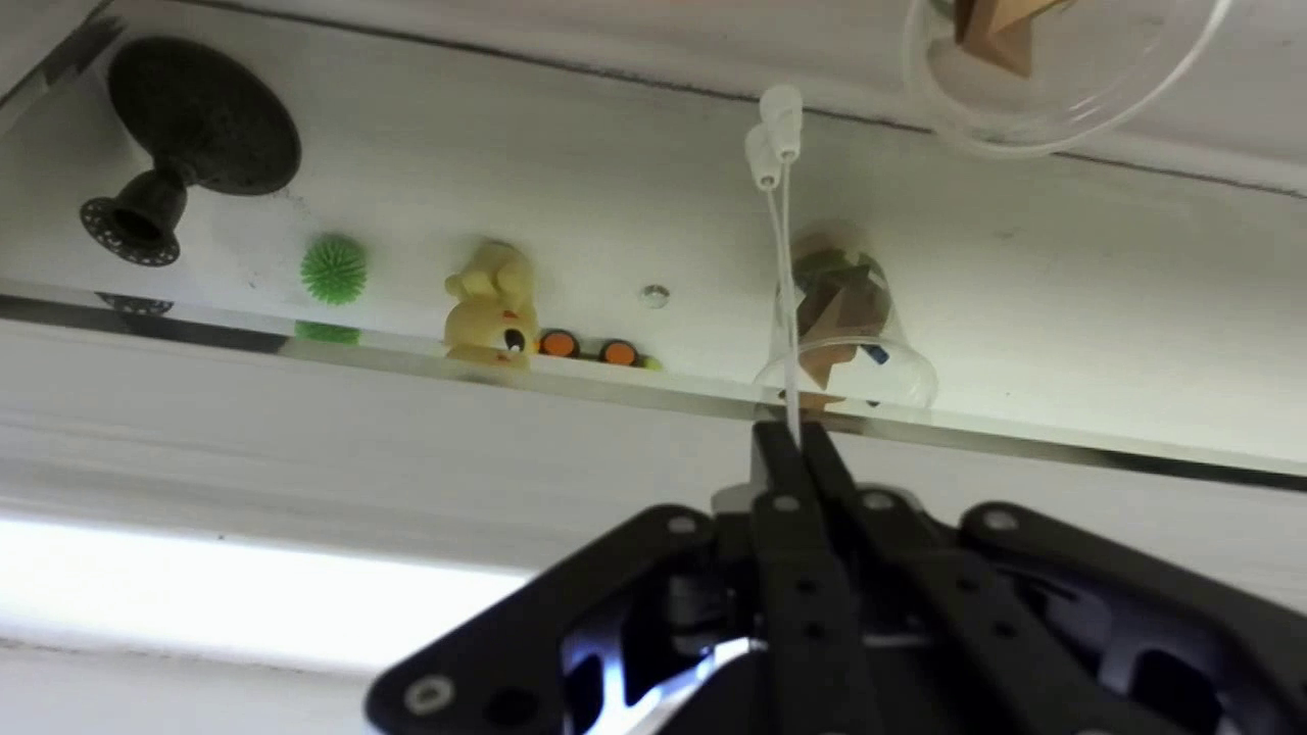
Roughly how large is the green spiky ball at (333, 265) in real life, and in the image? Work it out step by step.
Actual size ≈ 4.3 cm
Endpoints: (333, 234), (333, 304)
Size in the image = 304 − 234 = 70 px
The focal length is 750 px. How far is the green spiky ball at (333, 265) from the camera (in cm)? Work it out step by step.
Depth = focal length × actual size / size in the image = 750 × 4.3 / 70 = 46.1 cm
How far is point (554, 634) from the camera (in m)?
0.095
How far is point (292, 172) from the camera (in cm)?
42.0
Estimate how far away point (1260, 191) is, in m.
0.390
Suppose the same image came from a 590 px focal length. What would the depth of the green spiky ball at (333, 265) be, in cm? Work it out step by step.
Depth = focal length × actual size / size in the image = 590 × 4.3 / 70 = 36.2 cm
